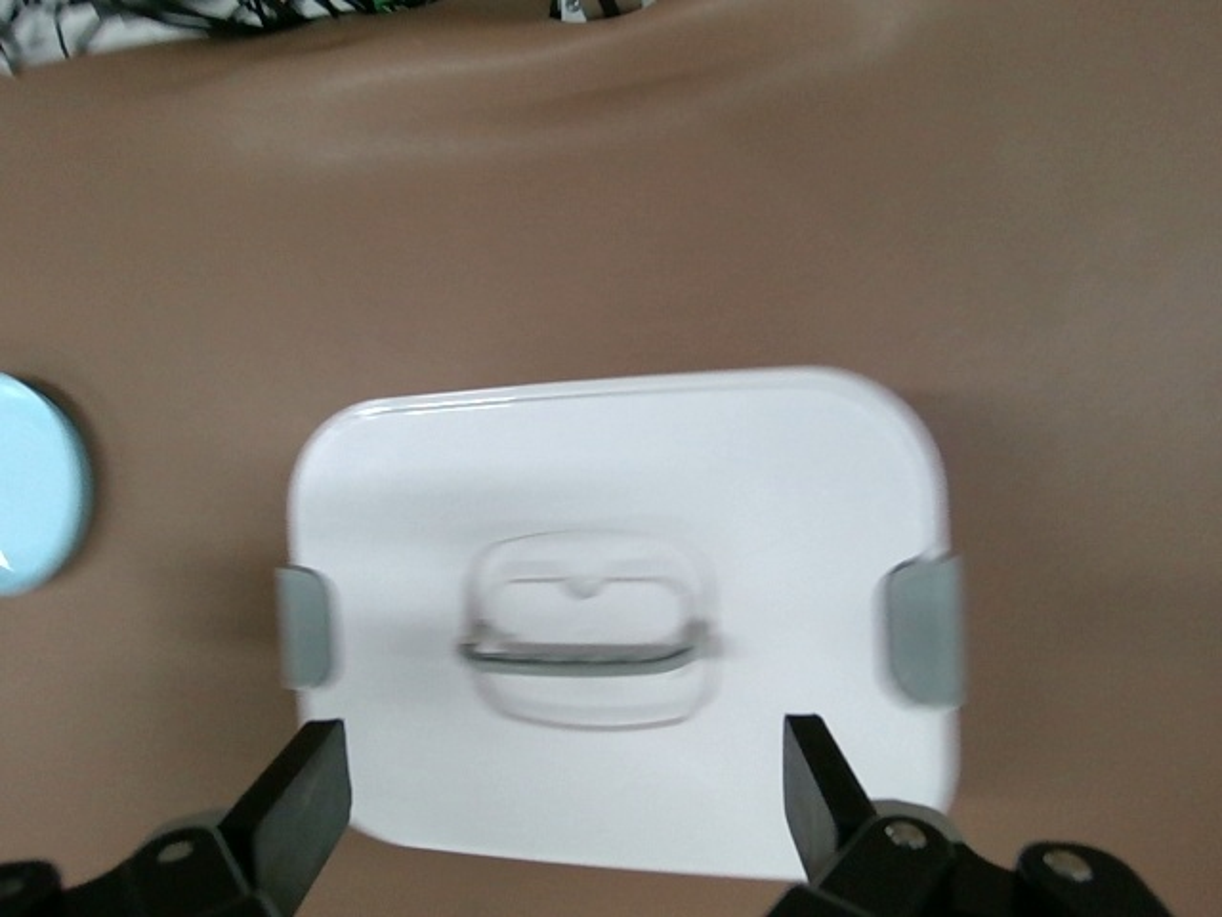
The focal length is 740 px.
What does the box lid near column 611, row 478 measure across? around 0.336m
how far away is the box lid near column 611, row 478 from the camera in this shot around 0.353m
